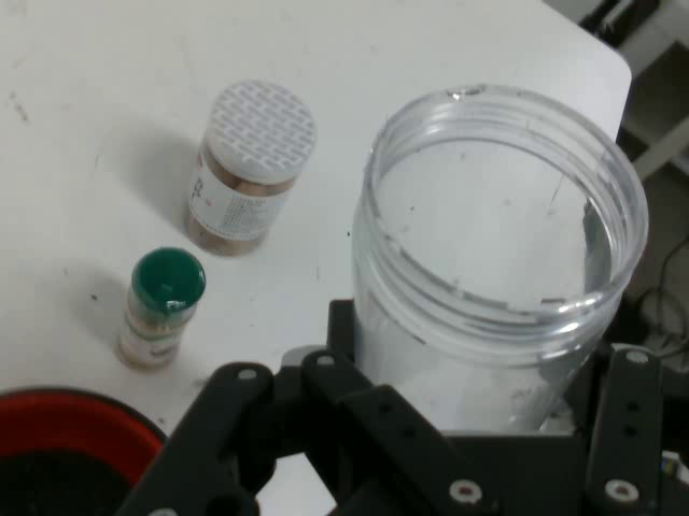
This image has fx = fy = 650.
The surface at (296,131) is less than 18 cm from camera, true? No
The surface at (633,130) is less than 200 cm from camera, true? Yes
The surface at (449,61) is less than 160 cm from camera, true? Yes
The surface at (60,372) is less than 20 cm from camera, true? No
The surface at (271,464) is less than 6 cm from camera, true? No
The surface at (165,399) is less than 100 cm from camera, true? Yes
